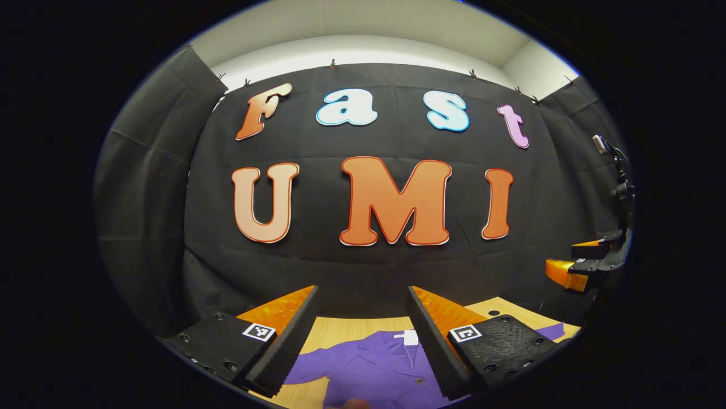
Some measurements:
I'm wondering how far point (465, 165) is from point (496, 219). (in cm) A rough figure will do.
28 centimetres.
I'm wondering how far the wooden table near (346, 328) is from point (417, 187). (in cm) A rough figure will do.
69 centimetres.
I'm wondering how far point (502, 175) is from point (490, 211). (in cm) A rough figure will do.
19 centimetres.
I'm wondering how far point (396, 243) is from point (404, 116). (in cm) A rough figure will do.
55 centimetres.
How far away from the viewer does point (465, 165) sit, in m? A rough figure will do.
0.60 metres.
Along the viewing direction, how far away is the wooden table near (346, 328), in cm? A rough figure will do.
60 centimetres.
